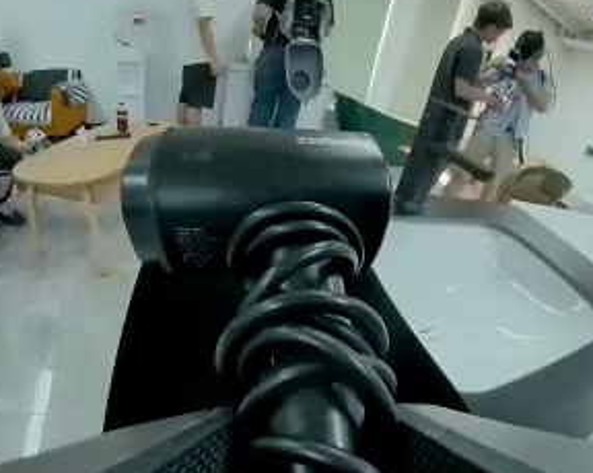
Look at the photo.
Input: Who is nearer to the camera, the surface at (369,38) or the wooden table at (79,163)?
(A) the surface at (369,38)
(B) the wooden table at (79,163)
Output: (B)
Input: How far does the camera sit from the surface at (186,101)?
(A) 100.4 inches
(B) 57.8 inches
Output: (A)
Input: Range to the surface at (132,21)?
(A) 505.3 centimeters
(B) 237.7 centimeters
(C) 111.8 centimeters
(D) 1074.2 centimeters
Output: (B)
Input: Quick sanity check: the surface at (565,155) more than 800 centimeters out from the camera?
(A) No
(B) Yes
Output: (A)
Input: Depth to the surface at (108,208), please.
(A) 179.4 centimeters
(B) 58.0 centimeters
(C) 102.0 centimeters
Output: (A)
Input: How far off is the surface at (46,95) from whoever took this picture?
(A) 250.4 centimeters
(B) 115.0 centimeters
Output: (A)
